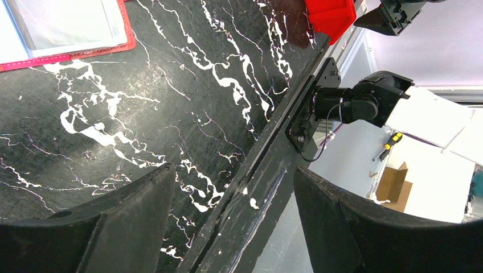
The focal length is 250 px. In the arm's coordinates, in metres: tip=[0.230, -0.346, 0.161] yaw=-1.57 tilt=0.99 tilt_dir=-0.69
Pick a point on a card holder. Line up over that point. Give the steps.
Card holder: pixel (36, 62)
Where the gripper would land: (135, 137)
Error right in the image ≈ -0.074 m
Error up in the image ≈ 0.069 m
Image right, in the arm's axes = (cos(yaw), sin(yaw)) = (cos(-1.57), sin(-1.57)) = (0.001, -1.000)
Image up, in the arm's axes = (-sin(yaw), cos(yaw)) = (1.000, 0.001)
Move = error right × image right + error up × image up = -0.074 × (0.001, -1.000) + 0.069 × (1.000, 0.001) = (0.069, 0.074) m
Target = tip + move = (0.230, -0.346) + (0.069, 0.074) = (0.299, -0.272) m
Distance to move = √(0.069² + 0.074²) = 0.101 m
Lined up before the move (within 0.02 m)? 0.101 ≥ 0.02, so no
